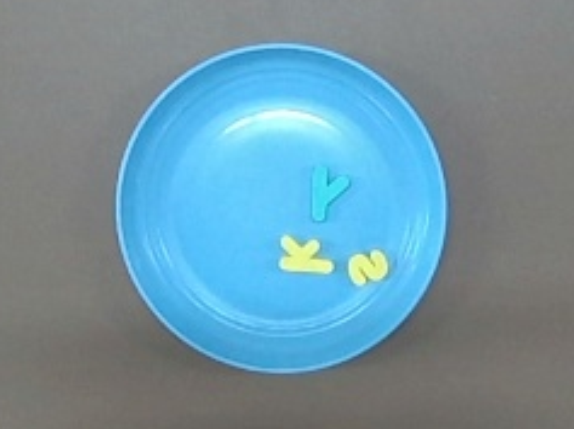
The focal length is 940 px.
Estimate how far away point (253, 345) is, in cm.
58.0
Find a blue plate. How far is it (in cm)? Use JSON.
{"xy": [224, 221], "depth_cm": 57.8}
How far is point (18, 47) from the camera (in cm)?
57.1
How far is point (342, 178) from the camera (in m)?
0.574
